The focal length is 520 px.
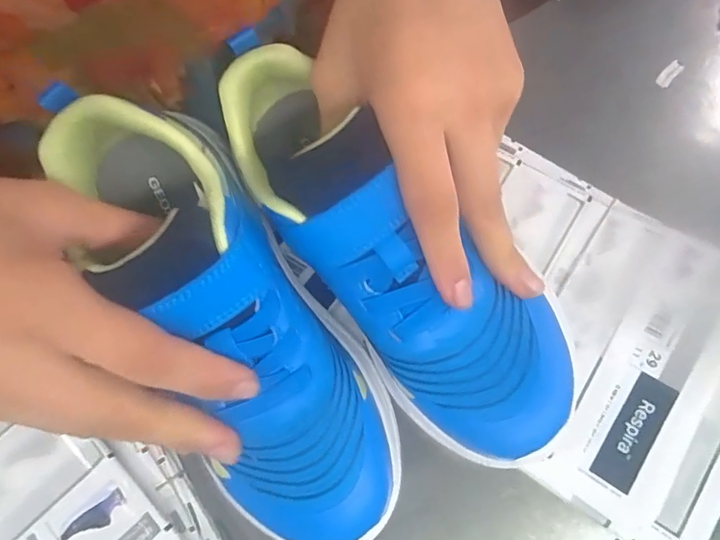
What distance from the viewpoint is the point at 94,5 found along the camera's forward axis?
187mm

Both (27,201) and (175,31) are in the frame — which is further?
(175,31)

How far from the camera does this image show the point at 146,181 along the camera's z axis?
0.858 feet

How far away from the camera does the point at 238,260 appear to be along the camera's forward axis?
197 millimetres

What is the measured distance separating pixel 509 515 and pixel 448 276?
0.126 m

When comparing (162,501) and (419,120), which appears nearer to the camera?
(419,120)

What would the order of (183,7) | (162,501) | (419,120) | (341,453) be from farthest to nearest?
(162,501) > (341,453) > (183,7) > (419,120)

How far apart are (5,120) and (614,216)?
292mm

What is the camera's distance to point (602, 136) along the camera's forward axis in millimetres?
472

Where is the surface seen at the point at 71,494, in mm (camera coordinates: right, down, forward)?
(-131, 102, 251)

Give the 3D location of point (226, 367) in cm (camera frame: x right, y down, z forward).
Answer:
(-4.8, 3.5, 19.6)

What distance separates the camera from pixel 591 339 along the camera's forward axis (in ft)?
0.836

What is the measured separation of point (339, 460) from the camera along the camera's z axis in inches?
8.86

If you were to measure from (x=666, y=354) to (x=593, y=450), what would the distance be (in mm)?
59

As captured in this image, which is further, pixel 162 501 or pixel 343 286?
pixel 162 501

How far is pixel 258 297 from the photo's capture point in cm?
20.2

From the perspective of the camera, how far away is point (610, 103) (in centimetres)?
46.1

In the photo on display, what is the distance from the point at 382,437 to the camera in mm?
238

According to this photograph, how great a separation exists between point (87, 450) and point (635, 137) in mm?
459

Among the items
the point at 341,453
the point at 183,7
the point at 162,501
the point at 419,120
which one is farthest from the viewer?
the point at 162,501

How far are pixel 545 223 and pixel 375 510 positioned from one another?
0.166m

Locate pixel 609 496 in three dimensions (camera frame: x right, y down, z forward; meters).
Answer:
(0.111, 0.101, 0.230)

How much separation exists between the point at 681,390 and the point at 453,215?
0.484 feet
